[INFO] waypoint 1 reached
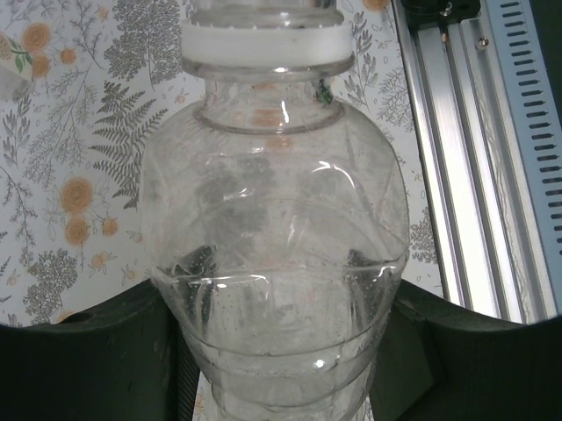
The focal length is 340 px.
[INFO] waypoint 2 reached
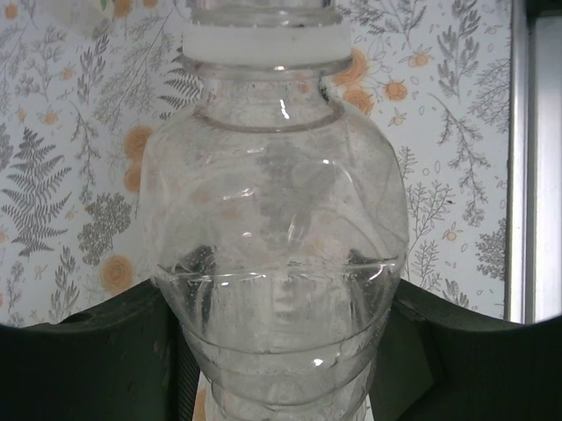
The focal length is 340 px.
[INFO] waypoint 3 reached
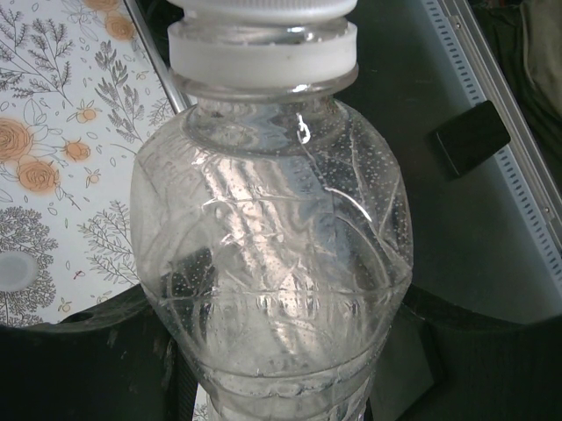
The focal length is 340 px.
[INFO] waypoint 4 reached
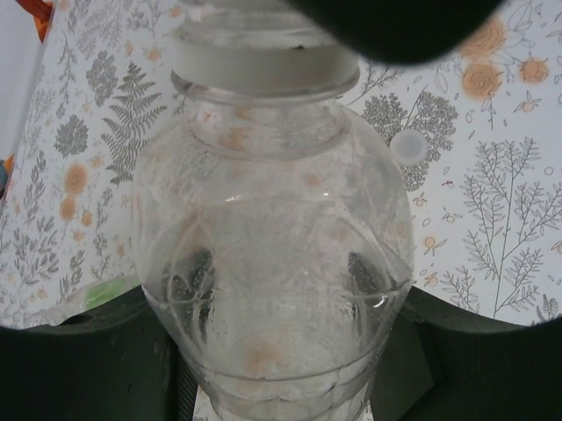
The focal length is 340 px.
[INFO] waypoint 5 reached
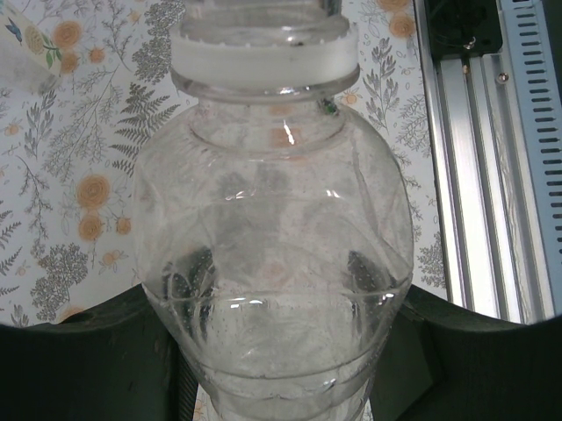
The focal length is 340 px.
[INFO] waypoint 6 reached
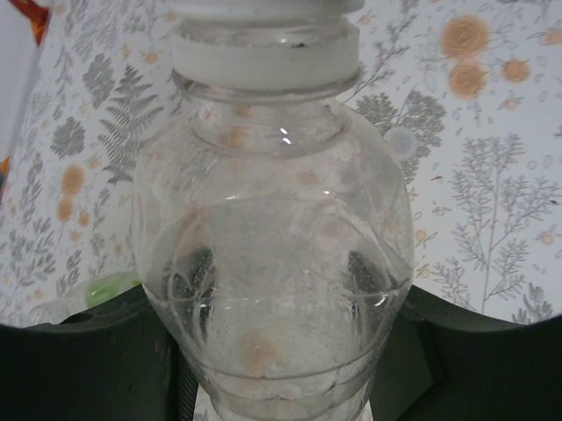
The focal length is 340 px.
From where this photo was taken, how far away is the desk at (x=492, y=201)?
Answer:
0.295 meters
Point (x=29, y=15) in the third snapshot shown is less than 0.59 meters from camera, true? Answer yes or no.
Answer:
yes
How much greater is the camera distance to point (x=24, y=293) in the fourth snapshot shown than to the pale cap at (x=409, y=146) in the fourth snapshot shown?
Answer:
0.164 meters
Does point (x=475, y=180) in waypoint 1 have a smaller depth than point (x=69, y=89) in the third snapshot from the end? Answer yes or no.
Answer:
yes
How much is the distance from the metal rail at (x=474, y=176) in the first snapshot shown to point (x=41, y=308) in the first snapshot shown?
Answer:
0.469 meters
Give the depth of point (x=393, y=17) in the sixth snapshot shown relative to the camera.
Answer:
0.336 meters
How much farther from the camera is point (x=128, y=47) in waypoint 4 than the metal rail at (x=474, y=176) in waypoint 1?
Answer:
0.110 meters
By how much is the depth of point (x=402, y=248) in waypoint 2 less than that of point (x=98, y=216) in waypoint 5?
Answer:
0.066 meters
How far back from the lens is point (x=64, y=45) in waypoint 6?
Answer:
0.487 meters
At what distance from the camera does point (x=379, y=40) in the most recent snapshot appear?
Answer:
0.339 meters
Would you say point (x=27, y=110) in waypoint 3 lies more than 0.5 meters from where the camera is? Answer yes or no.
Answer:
no
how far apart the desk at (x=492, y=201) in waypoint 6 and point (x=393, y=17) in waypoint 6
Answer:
0.201 meters
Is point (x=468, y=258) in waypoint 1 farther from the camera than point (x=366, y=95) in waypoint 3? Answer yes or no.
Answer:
no
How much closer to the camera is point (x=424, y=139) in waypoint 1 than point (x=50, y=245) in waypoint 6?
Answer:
0.122 meters
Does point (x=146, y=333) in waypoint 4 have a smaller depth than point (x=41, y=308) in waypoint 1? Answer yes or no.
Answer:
yes
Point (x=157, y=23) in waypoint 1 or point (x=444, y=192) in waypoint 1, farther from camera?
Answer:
point (x=157, y=23) in waypoint 1
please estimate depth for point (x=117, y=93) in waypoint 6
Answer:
0.447 meters
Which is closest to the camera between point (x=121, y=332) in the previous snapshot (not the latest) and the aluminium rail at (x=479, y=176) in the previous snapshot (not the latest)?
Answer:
point (x=121, y=332) in the previous snapshot (not the latest)
